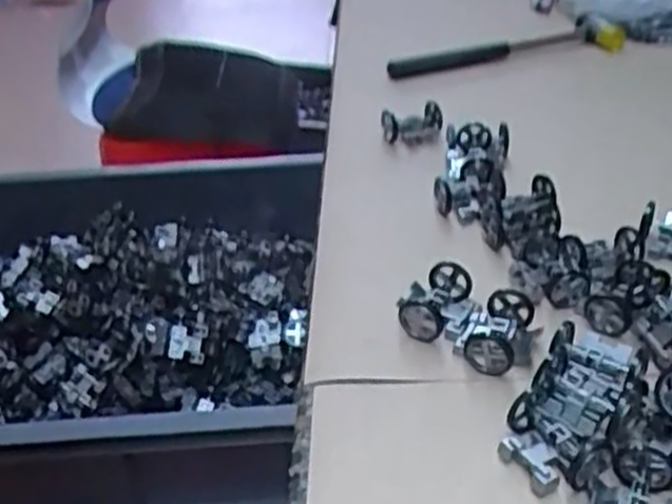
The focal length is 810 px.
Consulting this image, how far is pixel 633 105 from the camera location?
2.968 ft

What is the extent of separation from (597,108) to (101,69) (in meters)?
0.915

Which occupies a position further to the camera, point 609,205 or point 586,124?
point 609,205

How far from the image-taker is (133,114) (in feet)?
4.503

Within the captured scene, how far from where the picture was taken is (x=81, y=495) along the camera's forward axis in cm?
67.6

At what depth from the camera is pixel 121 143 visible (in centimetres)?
125.3

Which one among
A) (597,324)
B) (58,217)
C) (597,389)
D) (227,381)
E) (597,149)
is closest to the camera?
(597,389)

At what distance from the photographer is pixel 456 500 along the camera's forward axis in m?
0.383

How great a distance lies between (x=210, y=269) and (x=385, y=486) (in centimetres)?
46.2

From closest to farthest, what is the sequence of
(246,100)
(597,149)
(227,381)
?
(227,381), (597,149), (246,100)

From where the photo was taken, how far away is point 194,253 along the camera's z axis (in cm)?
83.1

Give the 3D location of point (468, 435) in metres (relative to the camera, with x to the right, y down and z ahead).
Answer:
(0.067, 0.092, 0.405)

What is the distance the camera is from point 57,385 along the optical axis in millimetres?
726

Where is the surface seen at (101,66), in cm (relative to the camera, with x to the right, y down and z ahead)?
(-41.8, -33.0, 146.7)

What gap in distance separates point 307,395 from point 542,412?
127 millimetres

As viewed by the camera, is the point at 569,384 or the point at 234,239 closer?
the point at 569,384

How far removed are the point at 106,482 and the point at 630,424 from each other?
0.446 meters

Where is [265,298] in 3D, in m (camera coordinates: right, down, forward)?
(-0.067, 0.045, 0.780)

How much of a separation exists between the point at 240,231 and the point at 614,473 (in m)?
0.636

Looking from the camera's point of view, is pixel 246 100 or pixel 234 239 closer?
pixel 234 239

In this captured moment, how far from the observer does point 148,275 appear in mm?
826

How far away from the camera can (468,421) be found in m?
0.412

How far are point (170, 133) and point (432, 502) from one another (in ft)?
3.280
